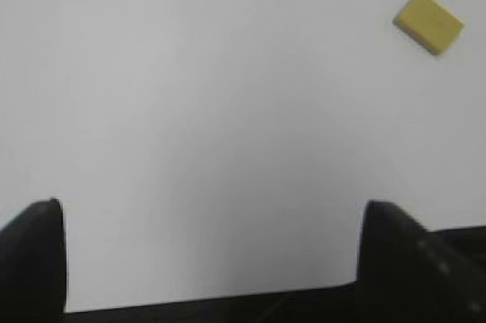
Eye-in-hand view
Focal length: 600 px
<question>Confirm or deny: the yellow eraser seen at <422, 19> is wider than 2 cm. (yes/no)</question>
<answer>Yes</answer>
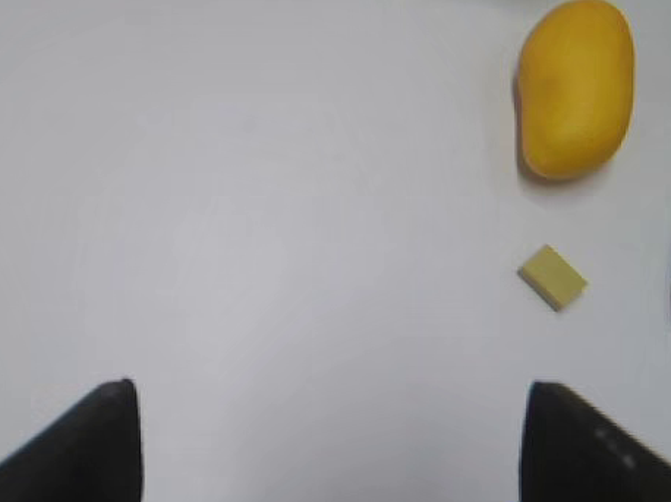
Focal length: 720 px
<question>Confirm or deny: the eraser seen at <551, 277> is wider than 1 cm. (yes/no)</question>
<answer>Yes</answer>
